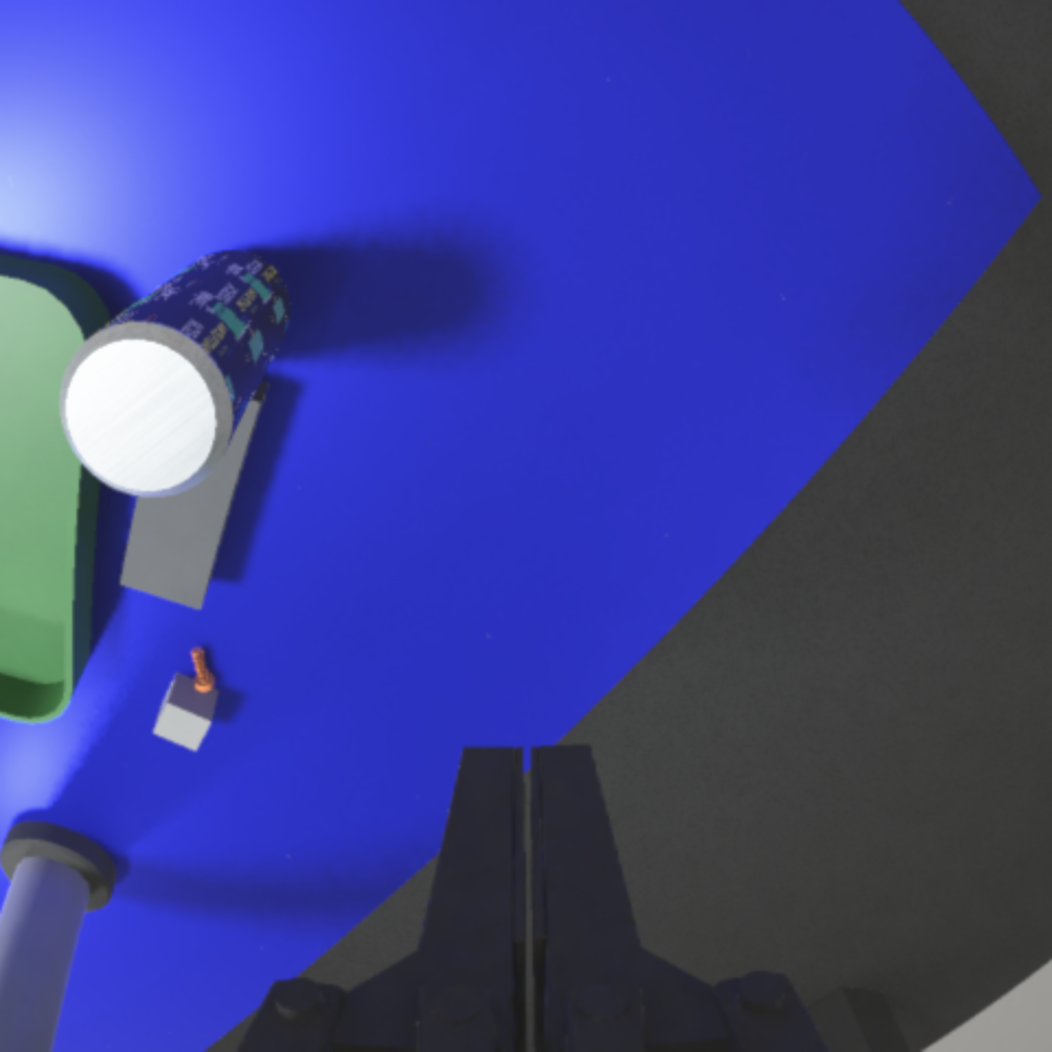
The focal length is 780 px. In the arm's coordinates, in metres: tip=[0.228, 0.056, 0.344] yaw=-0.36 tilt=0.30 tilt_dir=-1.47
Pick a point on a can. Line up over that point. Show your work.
Can: pixel (174, 375)
Going straight down, the gripper lands at: (441, 351)
Error right in the picture ≈ -0.077 m
Error up in the picture ≈ 0.039 m, after correcting for the viewing angle (in raw pixels, the point is below the landing spot)
Picture right, in the arm's axes = (cos(yaw), sin(yaw)) = (cos(-0.36), sin(-0.36)) = (0.936, -0.352)
Picture up, in the arm's axes = (-sin(yaw), cos(yaw)) = (0.352, 0.936)
Move = error right × picture right + error up × picture up = -0.077 × (0.936, -0.352) + 0.039 × (0.352, 0.936) = (-0.058, 0.064) m
New position = tip + move = (0.228, 0.056) + (-0.058, 0.064) = (0.170, 0.120) m
Length of the move = √((-0.058)² + 0.064²) = 0.086 m
Already lined up (within 0.02 m)? 0.086 ≥ 0.02, so no
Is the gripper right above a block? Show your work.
Block: pixel (187, 524)
Going straight down, the gripper lands at: (441, 351)
Error right in the picture ≈ -0.121 m
Error up in the picture ≈ -0.062 m
Picture right, in the arm's axes = (cos(yaw), sin(yaw)) = (cos(-0.36), sin(-0.36)) = (0.936, -0.352)
Picture up, in the arm's axes = (-sin(yaw), cos(yaw)) = (0.352, 0.936)
Move = error right × picture right + error up × picture up = -0.121 × (0.936, -0.352) + (-0.062) × (0.352, 0.936) = (-0.135, -0.015) m
New position = tip + move = (0.228, 0.056) + (-0.135, -0.015) = (0.093, 0.041) m
Length of the move = √((-0.135)² + (-0.015)²) = 0.136 m
Lined up (within 0.02 m)? 0.136 ≥ 0.02, so no
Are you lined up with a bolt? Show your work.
Bolt: pixel (202, 673)
Going straight down, the gripper lands at: (441, 351)
Error right in the picture ≈ -0.142 m
Error up in the picture ≈ -0.161 m
Picture right, in the arm's axes = (cos(yaw), sin(yaw)) = (cos(-0.36), sin(-0.36)) = (0.936, -0.352)
Picture up, in the arm's axes = (-sin(yaw), cos(yaw)) = (0.352, 0.936)
Move = error right × picture right + error up × picture up = -0.142 × (0.936, -0.352) + (-0.161) × (0.352, 0.936) = (-0.190, -0.101) m
New position = tip + move = (0.228, 0.056) + (-0.190, -0.101) = (0.038, -0.045) m
Length of the move = √((-0.190)² + (-0.101)²) = 0.215 m
Lined up (within 0.02 m)? 0.215 ≥ 0.02, so no
